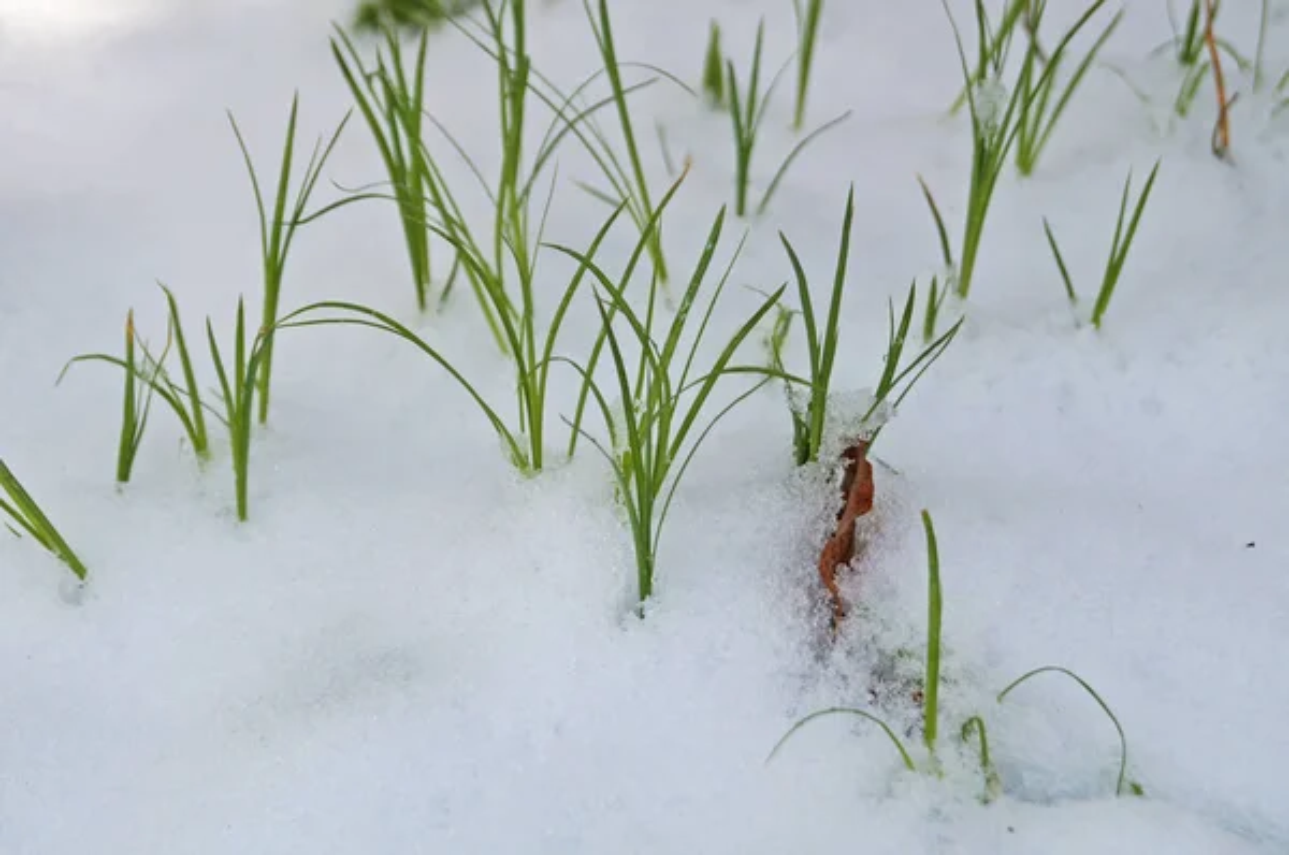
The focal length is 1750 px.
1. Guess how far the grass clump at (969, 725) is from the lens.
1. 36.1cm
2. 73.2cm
1. 36.1cm
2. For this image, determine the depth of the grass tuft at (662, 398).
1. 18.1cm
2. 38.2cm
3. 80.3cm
2. 38.2cm
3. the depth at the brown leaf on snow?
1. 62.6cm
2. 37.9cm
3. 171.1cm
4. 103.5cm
2. 37.9cm
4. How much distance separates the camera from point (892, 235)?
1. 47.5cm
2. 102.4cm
1. 47.5cm
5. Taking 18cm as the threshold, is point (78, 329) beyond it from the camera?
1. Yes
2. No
1. Yes
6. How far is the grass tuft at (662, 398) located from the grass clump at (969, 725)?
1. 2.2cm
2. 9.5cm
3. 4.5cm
2. 9.5cm
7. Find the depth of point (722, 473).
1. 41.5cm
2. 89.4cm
1. 41.5cm
